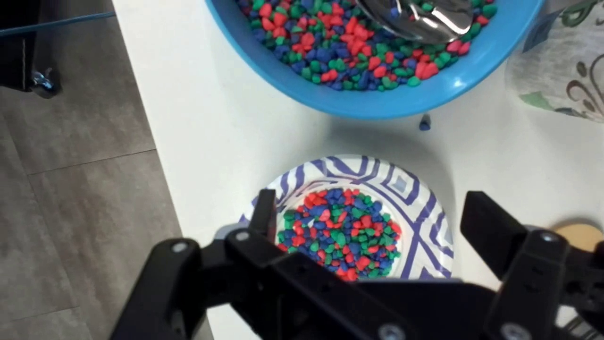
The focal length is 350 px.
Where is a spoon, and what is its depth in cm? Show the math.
Location: (439, 26)
Edge pixels: (376, 22), (472, 22)
Size in the image = 472 - 376 = 96 px
Actual size ≈ 5.1 cm
Distance from the camera = focal length · actual size / size in the image = 350 · 5.1 / 96 = 18.6 cm
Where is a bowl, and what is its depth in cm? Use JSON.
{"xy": [407, 100], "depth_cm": 18.3}
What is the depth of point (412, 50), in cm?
19.6
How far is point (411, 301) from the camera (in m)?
0.090
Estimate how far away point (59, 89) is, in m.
1.008
